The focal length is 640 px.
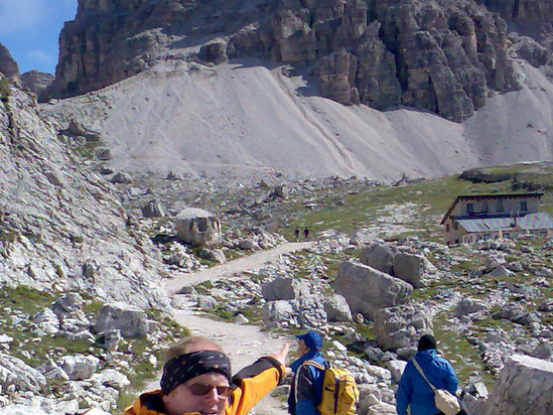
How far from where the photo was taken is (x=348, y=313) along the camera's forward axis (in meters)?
23.1

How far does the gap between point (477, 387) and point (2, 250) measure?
45.8 feet

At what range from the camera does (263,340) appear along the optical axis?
65.7 feet

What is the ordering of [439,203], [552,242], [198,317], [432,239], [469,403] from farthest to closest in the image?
[439,203] → [432,239] → [552,242] → [198,317] → [469,403]

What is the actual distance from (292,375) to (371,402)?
640cm

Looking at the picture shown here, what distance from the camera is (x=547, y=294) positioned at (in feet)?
91.7

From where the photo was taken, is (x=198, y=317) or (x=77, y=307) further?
(x=198, y=317)

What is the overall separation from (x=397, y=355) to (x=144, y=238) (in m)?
13.7

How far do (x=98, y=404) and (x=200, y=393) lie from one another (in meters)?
9.93

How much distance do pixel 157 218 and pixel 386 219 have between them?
2951 centimetres

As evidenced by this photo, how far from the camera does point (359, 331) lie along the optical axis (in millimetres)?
22480

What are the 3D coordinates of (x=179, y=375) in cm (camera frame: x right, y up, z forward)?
(-50, -89, 343)

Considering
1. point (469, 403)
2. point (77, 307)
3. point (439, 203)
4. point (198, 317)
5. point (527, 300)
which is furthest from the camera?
point (439, 203)

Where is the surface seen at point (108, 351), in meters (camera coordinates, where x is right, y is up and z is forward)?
(-4.02, -3.49, 15.89)

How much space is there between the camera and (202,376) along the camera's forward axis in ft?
11.2

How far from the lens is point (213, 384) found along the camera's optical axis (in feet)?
11.3

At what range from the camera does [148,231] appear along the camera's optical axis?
3886 cm

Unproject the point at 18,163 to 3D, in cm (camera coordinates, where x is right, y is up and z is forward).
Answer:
(-886, 148, 2343)

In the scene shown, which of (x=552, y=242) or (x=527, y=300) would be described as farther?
(x=552, y=242)

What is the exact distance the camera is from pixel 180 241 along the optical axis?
36.9 m

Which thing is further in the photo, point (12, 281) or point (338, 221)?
point (338, 221)

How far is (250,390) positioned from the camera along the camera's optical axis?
438 centimetres

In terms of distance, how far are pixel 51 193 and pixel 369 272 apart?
12.1 metres
